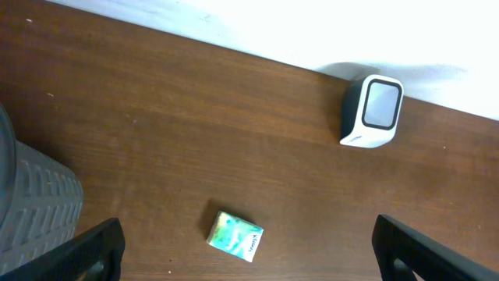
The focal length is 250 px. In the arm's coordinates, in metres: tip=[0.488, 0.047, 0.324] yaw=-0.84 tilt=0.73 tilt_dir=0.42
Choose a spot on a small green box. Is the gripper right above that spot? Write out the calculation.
Small green box: pixel (235, 237)
Spot straight below the gripper: (194, 206)
Gap right in the picture ≈ 0.063 m
Gap up in the picture ≈ -0.045 m
Picture right, in the arm's axes = (cos(yaw), sin(yaw)) = (cos(-0.84), sin(-0.84)) = (0.667, -0.745)
Picture up, in the arm's axes = (-sin(yaw), cos(yaw)) = (0.745, 0.667)
Move = gap right × picture right + gap up × picture up = 0.063 × (0.667, -0.745) + (-0.045) × (0.745, 0.667) = (0.008, -0.077) m
Target = tip + move = (0.488, 0.047) + (0.008, -0.077) = (0.496, -0.030) m
Length of the move = √(0.008² + (-0.077)²) = 0.077 m
Lined up (within 0.02 m)? 0.077 ≥ 0.02, so no
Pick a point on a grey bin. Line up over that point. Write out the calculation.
Grey bin: pixel (40, 186)
Spot straight below the gripper: (194, 206)
Gap right in the picture ≈ -0.144 m
Gap up in the picture ≈ 0.020 m
Picture right, in the arm's axes = (cos(yaw), sin(yaw)) = (cos(-0.84), sin(-0.84)) = (0.667, -0.745)
Picture up, in the arm's axes = (-sin(yaw), cos(yaw)) = (0.745, 0.667)
Move = gap right × picture right + gap up × picture up = -0.144 × (0.667, -0.745) + 0.020 × (0.745, 0.667) = (-0.081, 0.121) m
Target = tip + move = (0.488, 0.047) + (-0.081, 0.121) = (0.407, 0.168) m
Length of the move = √((-0.081)² + 0.121²) = 0.146 m
Lined up already (within 0.02 m)? 0.146 ≥ 0.02, so no
